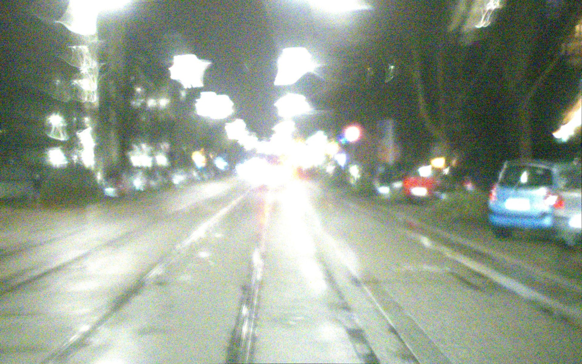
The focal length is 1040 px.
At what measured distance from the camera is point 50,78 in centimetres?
5216

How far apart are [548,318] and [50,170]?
45.3 m

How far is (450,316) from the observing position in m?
10.6

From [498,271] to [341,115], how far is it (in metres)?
40.8

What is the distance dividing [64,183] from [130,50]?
27.8ft

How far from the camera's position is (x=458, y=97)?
42.3m

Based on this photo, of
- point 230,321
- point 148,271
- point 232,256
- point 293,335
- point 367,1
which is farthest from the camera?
point 367,1

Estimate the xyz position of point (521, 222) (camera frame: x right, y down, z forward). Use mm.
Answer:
(4512, 856, 20182)

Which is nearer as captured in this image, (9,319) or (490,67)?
(9,319)

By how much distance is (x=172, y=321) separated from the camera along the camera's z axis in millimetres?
10180

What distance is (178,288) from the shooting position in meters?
13.1

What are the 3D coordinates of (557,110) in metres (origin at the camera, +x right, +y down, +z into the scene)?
(11.74, -2.93, 45.45)

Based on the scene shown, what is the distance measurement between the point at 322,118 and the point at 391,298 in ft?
143

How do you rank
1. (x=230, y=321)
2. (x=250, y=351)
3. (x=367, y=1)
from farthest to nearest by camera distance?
1. (x=367, y=1)
2. (x=230, y=321)
3. (x=250, y=351)

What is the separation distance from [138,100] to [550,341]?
54.6 meters

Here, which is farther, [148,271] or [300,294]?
[148,271]

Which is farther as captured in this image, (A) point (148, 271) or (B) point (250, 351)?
(A) point (148, 271)

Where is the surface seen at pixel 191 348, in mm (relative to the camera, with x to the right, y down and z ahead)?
(-824, 1422, 8729)

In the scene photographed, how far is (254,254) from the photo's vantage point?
57.5 feet

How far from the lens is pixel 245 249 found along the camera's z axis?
18.4 m

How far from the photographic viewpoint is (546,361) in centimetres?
820

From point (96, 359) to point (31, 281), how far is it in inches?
241

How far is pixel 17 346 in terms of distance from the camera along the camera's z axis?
8.88 metres
